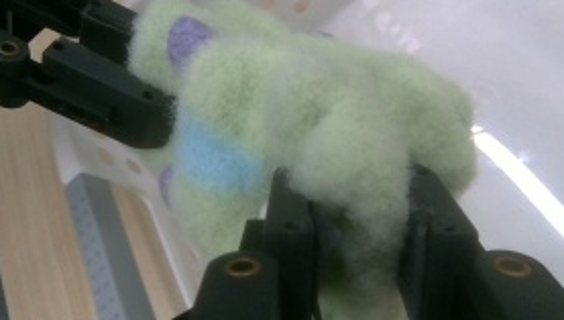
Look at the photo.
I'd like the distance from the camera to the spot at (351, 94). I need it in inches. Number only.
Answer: 3.4
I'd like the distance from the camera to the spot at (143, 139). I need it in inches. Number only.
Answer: 5.6
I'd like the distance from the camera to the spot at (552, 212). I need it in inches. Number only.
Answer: 6.7
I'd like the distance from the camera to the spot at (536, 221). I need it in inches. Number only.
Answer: 6.8
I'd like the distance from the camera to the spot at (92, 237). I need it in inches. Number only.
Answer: 6.3
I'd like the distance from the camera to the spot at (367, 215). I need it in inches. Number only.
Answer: 3.1
